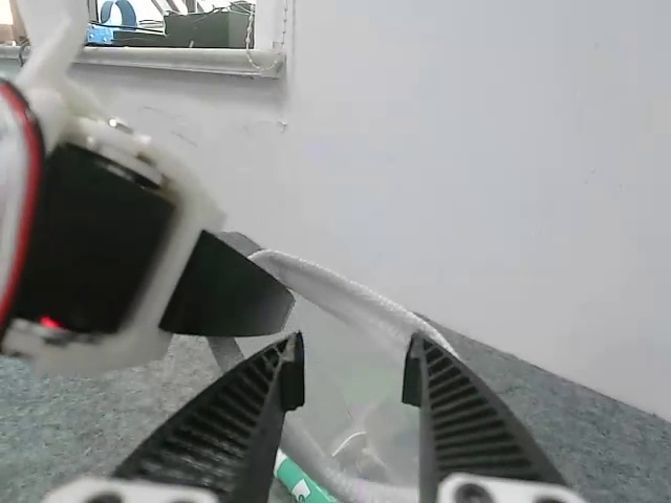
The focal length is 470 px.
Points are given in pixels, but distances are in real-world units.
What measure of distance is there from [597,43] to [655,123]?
0.081 metres

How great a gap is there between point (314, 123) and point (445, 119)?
0.187 meters

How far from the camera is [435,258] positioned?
0.535 meters

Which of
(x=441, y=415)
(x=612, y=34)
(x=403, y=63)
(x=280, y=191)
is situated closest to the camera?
(x=441, y=415)

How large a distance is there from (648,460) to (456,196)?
11.17 inches

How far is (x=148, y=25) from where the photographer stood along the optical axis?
78.8cm

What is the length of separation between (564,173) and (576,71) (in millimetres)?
85

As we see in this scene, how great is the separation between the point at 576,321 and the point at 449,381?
0.400 metres

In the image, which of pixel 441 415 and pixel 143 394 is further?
pixel 143 394

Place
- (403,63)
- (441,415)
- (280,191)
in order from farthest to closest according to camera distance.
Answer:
(280,191) → (403,63) → (441,415)

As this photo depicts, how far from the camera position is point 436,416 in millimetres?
95

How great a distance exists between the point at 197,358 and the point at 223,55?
1.431ft

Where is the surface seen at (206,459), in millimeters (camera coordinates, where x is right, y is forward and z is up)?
(-24, 83, -36)

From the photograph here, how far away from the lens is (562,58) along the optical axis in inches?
15.99

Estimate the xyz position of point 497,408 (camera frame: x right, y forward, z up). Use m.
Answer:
(0.031, 0.096, -0.031)

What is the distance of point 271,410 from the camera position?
10.2 centimetres

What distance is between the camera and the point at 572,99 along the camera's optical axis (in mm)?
406

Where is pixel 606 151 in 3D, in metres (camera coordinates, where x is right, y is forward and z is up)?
(0.219, 0.398, 0.084)

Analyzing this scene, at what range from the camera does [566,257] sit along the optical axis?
442mm

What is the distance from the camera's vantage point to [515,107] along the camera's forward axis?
0.441m

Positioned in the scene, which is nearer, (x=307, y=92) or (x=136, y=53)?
(x=307, y=92)

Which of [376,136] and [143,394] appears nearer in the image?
[143,394]

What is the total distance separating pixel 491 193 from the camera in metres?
0.474
